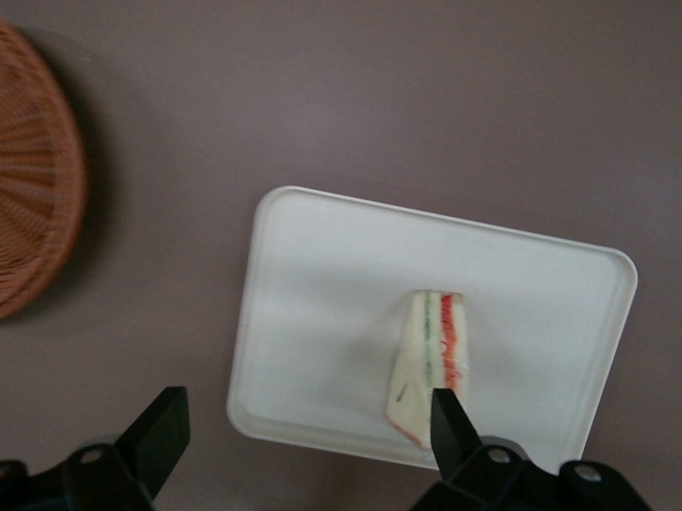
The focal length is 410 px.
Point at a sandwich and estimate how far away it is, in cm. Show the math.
Location: (431, 358)
Edges: (418, 445), (442, 292)
Apparent size = √((442 − 418)² + (445 − 292)²) = 155 px
Actual size ≈ 14.3 cm
Distance from the camera = focal length × actual size ÷ apparent size = 410 × 14.3 ÷ 155 = 37.8 cm
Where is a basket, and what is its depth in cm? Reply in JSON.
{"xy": [32, 181], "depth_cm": 38.6}
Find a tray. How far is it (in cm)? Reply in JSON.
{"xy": [321, 276], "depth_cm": 41.3}
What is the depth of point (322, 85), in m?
0.384
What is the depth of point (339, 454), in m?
0.447
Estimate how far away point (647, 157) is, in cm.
39.0
